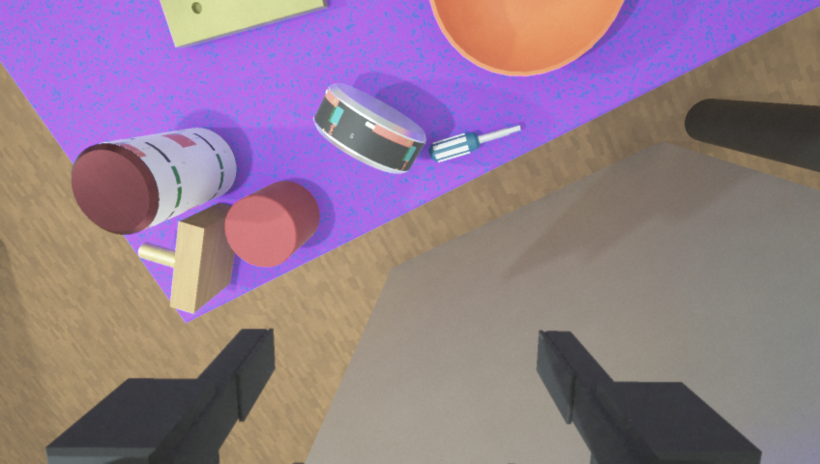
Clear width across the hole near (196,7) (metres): 0.009 m
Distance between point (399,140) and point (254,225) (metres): 0.144 m
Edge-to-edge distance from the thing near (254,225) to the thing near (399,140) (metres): 0.069 m
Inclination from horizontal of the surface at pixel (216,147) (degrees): 90°
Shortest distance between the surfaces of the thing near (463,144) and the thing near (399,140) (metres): 0.014 m
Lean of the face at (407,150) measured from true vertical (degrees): 34°
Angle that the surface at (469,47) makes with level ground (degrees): 61°
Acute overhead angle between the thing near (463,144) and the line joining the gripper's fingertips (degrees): 18°
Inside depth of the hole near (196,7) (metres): 0.006 m
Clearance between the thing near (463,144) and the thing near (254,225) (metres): 0.116 m
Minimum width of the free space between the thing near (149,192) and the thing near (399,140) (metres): 0.100 m
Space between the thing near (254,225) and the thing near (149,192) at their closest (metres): 0.025 m
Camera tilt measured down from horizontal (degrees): 71°
